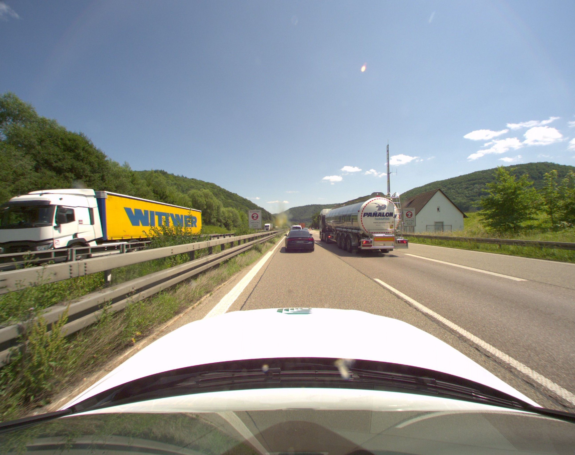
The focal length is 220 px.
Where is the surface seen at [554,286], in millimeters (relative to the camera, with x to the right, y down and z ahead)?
(6499, 1455, 5314)

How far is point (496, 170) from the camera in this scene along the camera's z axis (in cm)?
1801

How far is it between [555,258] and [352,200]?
9.56m

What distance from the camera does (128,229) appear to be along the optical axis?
1445cm

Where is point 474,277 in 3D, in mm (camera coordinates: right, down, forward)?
(5443, 1496, 6393)

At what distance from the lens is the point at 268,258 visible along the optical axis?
11.1 m

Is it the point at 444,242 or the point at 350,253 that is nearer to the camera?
the point at 350,253

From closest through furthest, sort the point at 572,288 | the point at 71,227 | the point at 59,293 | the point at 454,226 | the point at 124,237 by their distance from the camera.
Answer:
the point at 59,293, the point at 572,288, the point at 71,227, the point at 124,237, the point at 454,226

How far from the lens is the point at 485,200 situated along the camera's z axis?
1750cm

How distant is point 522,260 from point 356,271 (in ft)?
26.7

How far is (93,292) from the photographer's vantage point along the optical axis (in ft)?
9.92

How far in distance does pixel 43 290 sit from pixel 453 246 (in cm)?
1901

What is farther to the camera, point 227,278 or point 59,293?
point 227,278

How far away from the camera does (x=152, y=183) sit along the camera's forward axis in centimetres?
4345

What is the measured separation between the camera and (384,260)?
9.88 metres

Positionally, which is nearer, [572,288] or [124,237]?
[572,288]

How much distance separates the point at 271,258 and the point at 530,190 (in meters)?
20.6

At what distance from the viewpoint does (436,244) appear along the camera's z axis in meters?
16.9

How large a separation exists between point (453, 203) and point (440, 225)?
3.66 m

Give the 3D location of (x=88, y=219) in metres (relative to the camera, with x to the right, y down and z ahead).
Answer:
(-10.83, -0.34, 11.50)

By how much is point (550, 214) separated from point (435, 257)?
1293 cm

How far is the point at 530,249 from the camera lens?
10.3 meters

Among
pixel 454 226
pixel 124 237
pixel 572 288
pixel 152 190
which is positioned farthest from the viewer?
pixel 152 190
